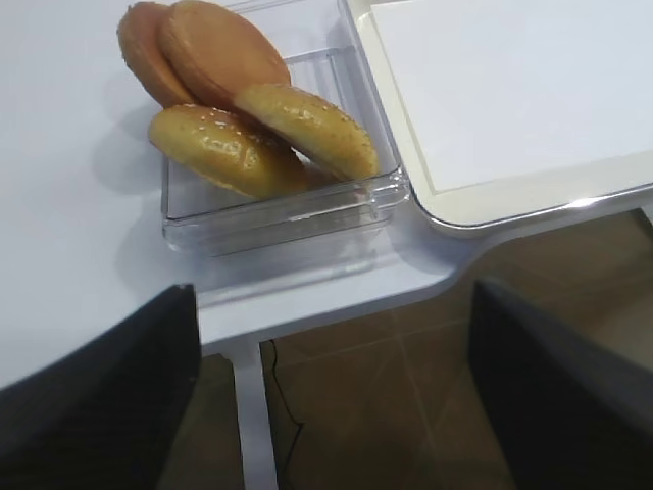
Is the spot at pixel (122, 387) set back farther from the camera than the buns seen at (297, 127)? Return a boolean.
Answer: false
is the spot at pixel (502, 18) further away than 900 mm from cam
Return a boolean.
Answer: false
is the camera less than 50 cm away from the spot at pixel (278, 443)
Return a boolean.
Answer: false
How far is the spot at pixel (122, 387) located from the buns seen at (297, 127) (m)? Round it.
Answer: approx 0.19 m
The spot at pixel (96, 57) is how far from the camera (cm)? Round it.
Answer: Maybe 46 cm.
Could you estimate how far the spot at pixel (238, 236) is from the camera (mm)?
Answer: It's 283 mm away.
